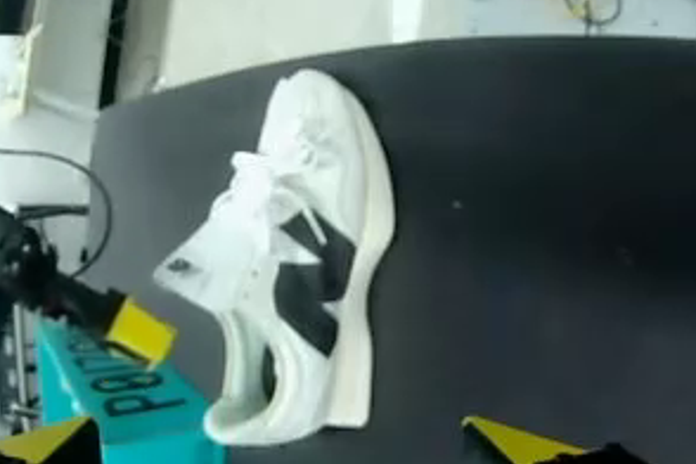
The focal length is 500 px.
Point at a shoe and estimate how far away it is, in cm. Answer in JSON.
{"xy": [282, 261], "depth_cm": 34.4}
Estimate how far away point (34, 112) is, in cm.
285.1
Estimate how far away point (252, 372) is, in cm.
38.9
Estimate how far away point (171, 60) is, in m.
2.510
